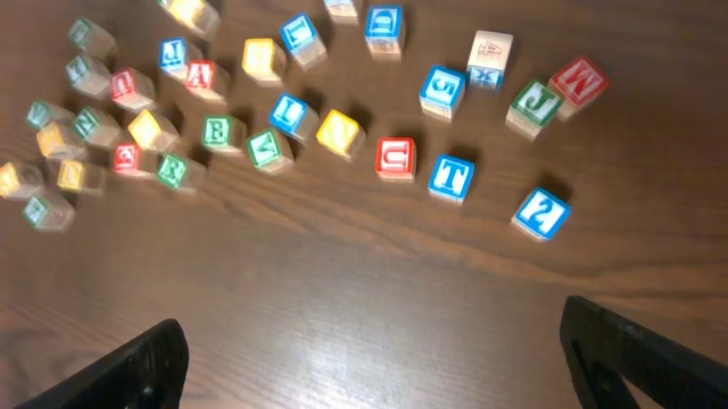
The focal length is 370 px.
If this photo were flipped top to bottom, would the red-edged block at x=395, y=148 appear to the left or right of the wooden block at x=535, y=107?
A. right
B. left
B
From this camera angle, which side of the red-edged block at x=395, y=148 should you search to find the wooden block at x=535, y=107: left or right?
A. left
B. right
B
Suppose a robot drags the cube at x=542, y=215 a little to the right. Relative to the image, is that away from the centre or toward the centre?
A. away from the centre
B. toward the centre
A
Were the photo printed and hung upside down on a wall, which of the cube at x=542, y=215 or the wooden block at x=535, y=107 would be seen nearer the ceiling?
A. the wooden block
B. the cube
B
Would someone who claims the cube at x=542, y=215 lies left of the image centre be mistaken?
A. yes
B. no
A
